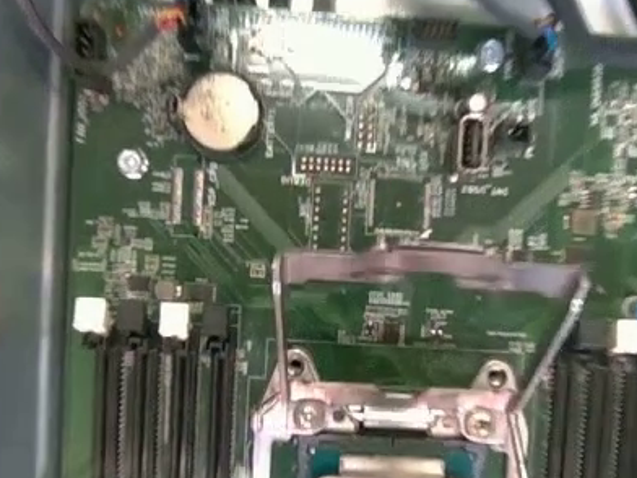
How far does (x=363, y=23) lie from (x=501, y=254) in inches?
2.90

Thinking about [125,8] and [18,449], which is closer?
[18,449]

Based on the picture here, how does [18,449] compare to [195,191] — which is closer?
[18,449]

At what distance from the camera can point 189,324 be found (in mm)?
163

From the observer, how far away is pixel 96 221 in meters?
0.181

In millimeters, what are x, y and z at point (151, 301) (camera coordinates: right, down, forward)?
(-42, 16, 166)

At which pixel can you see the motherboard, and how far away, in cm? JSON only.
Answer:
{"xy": [382, 200], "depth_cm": 17.9}

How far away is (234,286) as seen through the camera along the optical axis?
179 mm

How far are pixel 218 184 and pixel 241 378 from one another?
2.10 inches

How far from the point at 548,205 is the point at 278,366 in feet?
0.286

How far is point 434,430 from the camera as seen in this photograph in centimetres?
17.0

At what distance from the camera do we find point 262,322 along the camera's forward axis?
7.00 inches

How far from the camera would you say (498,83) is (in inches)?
7.08

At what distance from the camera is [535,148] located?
7.04 inches

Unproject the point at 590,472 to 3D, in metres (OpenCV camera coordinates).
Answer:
(0.077, 0.065, 0.170)

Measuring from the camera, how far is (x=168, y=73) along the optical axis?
0.182m

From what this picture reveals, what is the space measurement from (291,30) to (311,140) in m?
0.030
